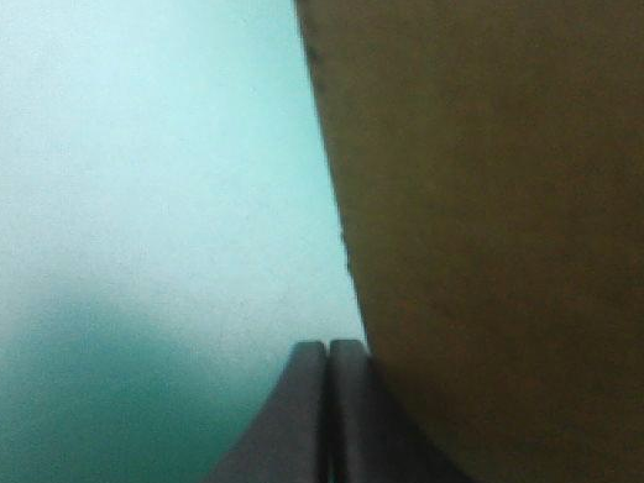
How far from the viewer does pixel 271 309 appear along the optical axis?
1.504ft

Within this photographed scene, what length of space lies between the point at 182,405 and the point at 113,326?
65 mm

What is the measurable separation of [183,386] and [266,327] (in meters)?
0.081

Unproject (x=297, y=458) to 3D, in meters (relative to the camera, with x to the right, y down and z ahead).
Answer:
(-0.003, 0.027, 0.078)

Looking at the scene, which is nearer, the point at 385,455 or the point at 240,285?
the point at 385,455

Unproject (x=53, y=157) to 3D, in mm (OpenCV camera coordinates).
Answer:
(-177, -56, 404)

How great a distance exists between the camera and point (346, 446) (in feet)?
0.267

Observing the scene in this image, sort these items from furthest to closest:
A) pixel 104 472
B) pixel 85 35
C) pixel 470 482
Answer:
pixel 85 35 > pixel 104 472 > pixel 470 482

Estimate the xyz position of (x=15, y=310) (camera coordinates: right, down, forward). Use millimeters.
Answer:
(-172, 39, 348)

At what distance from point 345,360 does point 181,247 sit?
0.345 metres

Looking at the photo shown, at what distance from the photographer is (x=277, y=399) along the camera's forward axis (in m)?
0.093

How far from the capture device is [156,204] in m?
0.438

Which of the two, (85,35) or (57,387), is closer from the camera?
(57,387)

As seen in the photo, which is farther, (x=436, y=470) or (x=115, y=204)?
(x=115, y=204)

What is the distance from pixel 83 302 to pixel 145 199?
3.61 inches

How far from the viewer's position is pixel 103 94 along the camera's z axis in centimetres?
45.3

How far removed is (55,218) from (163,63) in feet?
0.598

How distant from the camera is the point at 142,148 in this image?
17.82 inches

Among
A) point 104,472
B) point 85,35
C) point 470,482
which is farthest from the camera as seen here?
point 85,35

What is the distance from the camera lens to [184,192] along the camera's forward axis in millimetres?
459

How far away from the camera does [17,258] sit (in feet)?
1.185

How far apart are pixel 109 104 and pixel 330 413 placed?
407 mm

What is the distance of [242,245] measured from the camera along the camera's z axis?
469 millimetres
